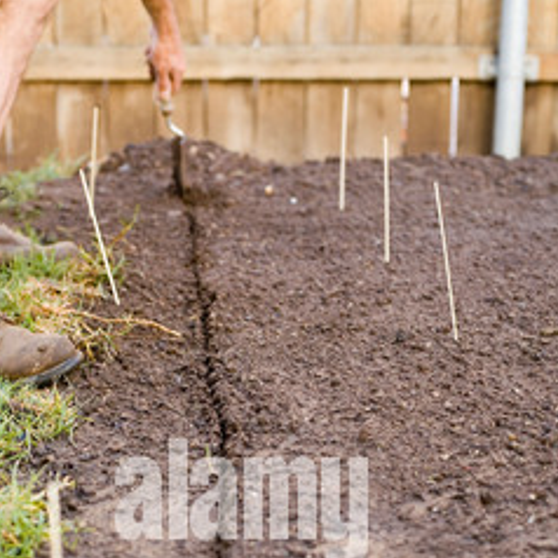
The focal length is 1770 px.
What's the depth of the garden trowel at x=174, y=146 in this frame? Roughly 347.9 cm from the viewpoint.
